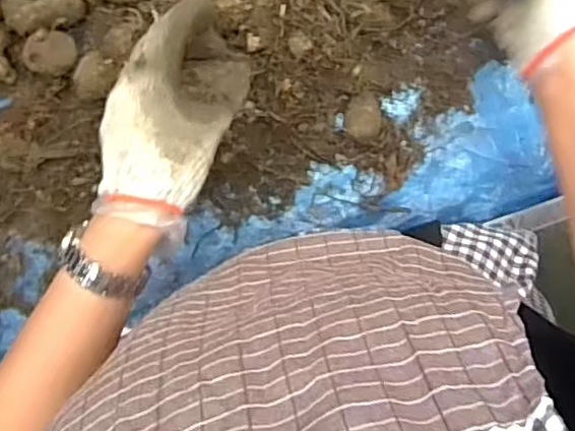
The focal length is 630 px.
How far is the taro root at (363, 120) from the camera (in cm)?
55.8
